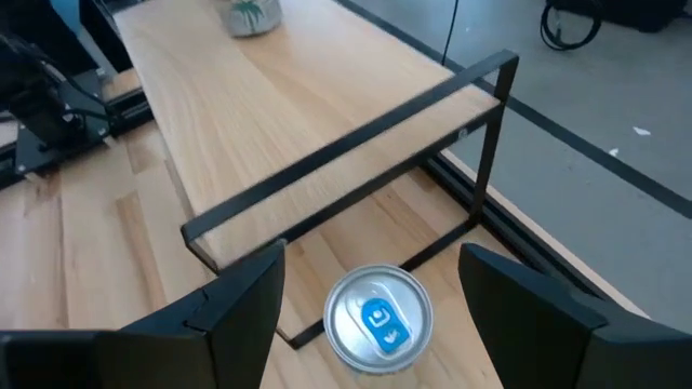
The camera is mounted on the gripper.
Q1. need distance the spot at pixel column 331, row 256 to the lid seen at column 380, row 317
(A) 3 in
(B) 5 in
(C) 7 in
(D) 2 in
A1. (C)

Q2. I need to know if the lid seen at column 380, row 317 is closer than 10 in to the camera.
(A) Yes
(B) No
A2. (A)

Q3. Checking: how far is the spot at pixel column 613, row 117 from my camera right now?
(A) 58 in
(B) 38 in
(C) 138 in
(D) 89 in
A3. (A)

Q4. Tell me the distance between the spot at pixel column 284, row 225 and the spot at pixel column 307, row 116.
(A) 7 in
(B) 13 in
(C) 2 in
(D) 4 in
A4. (D)

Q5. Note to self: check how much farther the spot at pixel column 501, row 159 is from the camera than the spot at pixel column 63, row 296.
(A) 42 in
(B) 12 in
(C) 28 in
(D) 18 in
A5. (A)

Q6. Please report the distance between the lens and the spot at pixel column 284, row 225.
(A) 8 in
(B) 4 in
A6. (A)

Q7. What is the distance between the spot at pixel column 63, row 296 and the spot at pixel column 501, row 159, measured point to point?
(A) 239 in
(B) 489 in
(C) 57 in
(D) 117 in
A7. (C)

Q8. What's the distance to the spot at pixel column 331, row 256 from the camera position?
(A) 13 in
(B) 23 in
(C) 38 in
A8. (A)

